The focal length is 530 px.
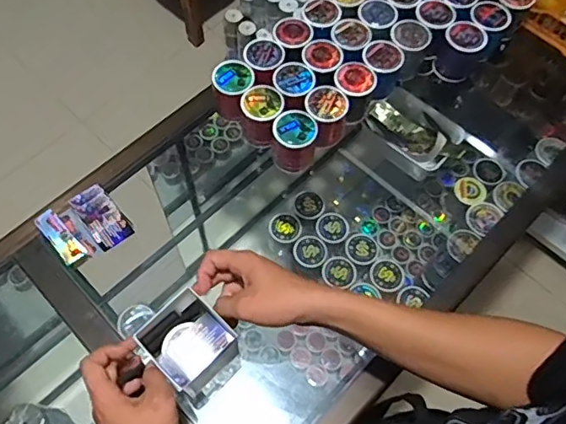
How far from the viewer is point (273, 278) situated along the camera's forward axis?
1.693 feet

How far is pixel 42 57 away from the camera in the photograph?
185.1 cm

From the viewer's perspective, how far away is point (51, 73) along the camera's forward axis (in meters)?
1.84

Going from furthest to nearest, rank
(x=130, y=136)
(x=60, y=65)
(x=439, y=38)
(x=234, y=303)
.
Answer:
(x=60, y=65) → (x=130, y=136) → (x=439, y=38) → (x=234, y=303)

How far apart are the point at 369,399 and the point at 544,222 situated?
119.4 cm

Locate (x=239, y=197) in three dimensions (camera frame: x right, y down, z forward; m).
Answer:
(-0.108, -0.036, 1.313)

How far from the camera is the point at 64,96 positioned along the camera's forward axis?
71.54 inches

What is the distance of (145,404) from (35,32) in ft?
5.89

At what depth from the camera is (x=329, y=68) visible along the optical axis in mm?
690

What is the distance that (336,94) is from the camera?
0.67 metres

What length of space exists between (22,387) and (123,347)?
0.73m

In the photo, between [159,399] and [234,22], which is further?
[234,22]

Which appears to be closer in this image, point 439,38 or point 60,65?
point 439,38

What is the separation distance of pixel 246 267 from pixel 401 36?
410 millimetres

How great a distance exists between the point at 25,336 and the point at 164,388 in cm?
76.2

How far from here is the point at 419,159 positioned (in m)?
0.97

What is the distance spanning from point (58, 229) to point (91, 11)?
5.084 feet

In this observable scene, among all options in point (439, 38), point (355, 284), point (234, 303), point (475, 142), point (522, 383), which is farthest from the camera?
point (475, 142)

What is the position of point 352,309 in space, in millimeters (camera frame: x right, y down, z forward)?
(64, 91, 501)

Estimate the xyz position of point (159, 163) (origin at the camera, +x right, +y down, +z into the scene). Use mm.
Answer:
(-304, -118, 1277)

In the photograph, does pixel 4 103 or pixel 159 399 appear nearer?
pixel 159 399

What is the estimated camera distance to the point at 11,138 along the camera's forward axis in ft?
5.50

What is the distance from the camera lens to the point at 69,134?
5.558 feet
